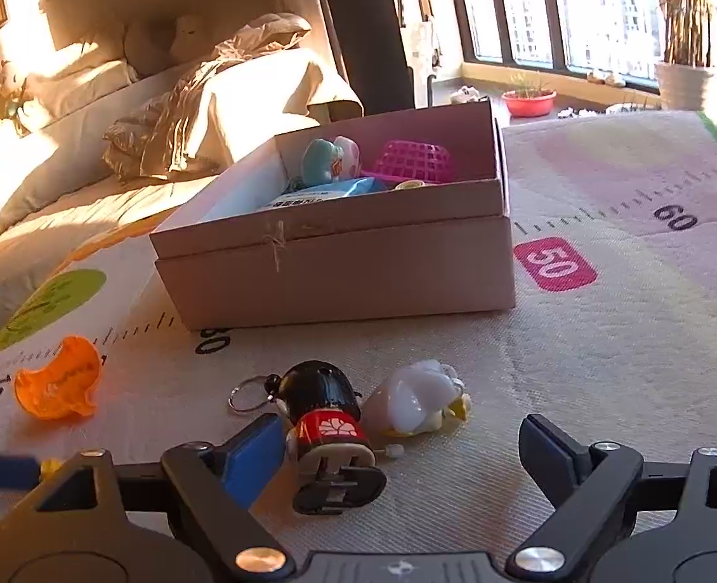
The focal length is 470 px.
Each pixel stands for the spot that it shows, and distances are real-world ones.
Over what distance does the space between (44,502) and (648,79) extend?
9.399 ft

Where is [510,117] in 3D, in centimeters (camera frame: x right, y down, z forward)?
(90.8, -106.9, 264.6)

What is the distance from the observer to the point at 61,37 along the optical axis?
4.451ft

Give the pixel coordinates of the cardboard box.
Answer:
(343, 260)

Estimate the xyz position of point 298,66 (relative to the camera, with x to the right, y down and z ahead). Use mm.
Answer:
(-136, -483, 933)

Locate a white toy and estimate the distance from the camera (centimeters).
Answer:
(416, 397), 16.7 centimeters

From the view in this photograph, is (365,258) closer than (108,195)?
Yes

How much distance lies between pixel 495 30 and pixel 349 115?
3060 mm

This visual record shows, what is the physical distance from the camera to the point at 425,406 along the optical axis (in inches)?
6.57

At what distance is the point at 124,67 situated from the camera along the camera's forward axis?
136.8 cm

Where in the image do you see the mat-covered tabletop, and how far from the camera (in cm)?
[679, 336], 17.7 cm

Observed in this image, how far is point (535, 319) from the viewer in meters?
0.218

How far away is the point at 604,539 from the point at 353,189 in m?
0.269

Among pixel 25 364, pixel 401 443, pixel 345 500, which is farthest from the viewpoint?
pixel 25 364

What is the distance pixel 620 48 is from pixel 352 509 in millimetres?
3003

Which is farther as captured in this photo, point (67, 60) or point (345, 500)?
point (67, 60)

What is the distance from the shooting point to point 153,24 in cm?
139.8

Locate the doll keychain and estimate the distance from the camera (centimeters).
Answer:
(324, 419), 16.0 centimeters

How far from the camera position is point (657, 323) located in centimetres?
18.8

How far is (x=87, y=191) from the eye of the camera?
50.38 inches

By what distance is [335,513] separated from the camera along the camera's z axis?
6.07 inches
